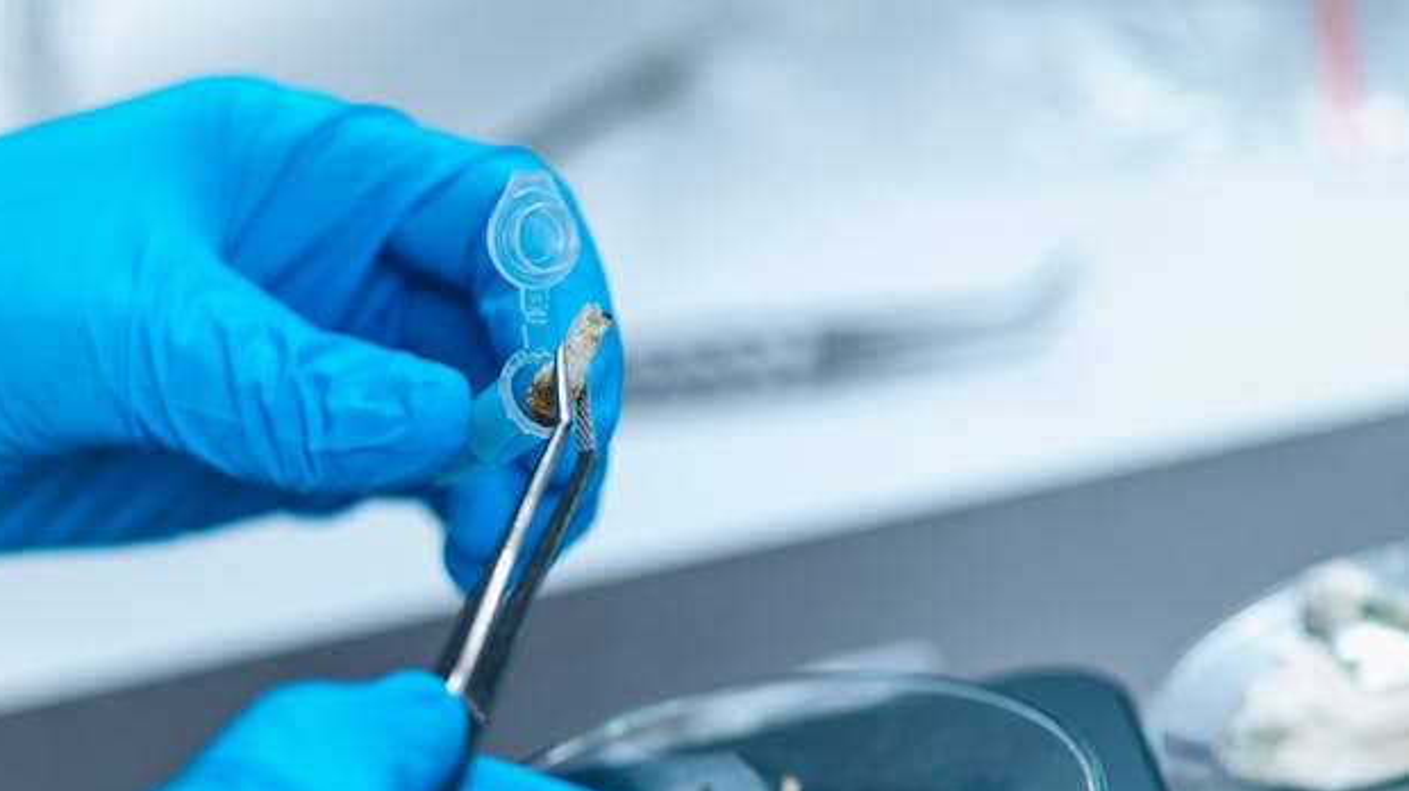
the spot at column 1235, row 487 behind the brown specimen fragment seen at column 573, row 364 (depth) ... 13 cm
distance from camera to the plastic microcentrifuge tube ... 50 cm
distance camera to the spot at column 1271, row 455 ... 62 cm
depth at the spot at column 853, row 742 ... 50 cm
